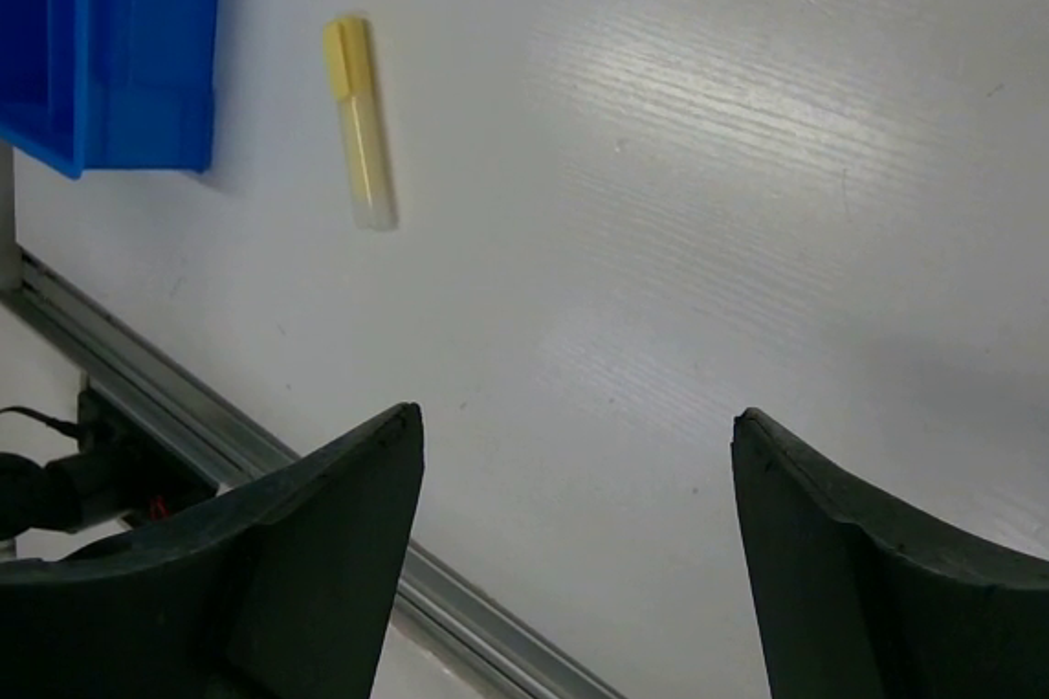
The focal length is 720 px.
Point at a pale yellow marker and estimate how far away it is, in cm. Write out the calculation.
Position in the image: (360, 123)
Edge pixels: (343, 17), (374, 228)
Size in the image = sqrt((374 - 343)^2 + (228 - 17)^2) = 213 px
True size: about 11.6 cm
Distance from the camera = focal length * true size / size in the image = 720 * 11.6 / 213 = 39.2 cm
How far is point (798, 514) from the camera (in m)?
0.097
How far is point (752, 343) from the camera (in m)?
0.319
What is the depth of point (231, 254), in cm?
50.6
